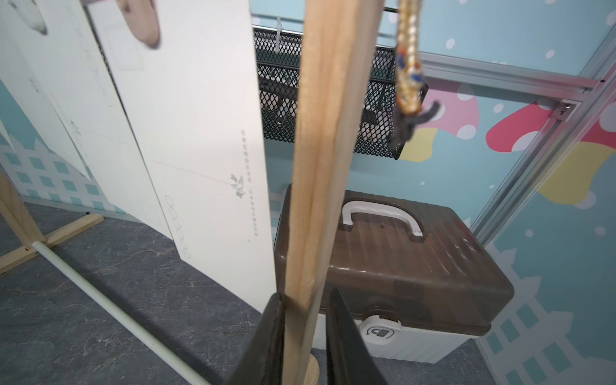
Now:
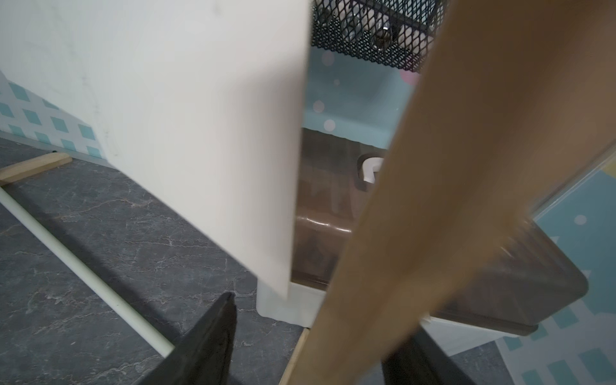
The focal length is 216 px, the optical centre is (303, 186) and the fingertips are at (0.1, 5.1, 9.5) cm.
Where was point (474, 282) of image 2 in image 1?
[429, 296]
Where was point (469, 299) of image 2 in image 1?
[431, 309]
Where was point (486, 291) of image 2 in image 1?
[443, 302]
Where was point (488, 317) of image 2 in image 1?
[451, 323]
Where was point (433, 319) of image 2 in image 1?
[404, 328]
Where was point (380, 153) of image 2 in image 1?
[364, 197]
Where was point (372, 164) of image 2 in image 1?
[351, 207]
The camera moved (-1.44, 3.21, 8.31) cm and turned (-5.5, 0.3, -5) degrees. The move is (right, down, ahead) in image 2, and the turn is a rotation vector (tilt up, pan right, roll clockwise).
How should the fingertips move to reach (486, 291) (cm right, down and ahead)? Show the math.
In image 1: (443, 302)
Lens distortion: small
Corrected for the turn = (443, 302) rotated by (5.5, -0.3, 5) degrees = (426, 287)
Shift in x = 426 - 486 = -60 px
Pixels from centre = 426 - 303 = 123 px
Depth = (focal length · move right - pixels from centre · move ahead) / shift = (216 · (-1.44) - 123 · 8.31) / (-60) = (-311.04 - 1022.13) / (-60) = -1333.17 / (-60) = 22.2 cm
Right of the camera ≈ 18.9 cm
Down from the camera ≈ 10.1 cm
From the fingertips = (right, down, depth) - fingertips = (18.9, 10.1, 22.2) - (0.1, 5.1, 9.5) = (18.8, 5.0, 12.7) cm
Would closing now pinch that exact spot? no
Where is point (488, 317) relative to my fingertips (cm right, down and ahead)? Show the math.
In image 1: (451, 323)
Lens distortion: small
Corrected for the turn = (451, 323) rotated by (5.5, -0.3, 5) degrees = (430, 306)
Shift in x = 430 - 488 = -58 px
Pixels from centre = 430 - 303 = 127 px
Depth = (focal length · move right - pixels from centre · move ahead) / shift = (216 · (-1.44) - 127 · 8.31) / (-58) = (-311.04 - 1055.37) / (-58) = -1366.41 / (-58) = 23.6 cm
Right of the camera ≈ 20.3 cm
Down from the camera ≈ 13.4 cm
From the fingertips = (right, down, depth) - fingertips = (20.3, 13.4, 23.6) - (0.1, 5.1, 9.5) = (20.2, 8.3, 14.1) cm
Would closing now pinch that exact spot? no
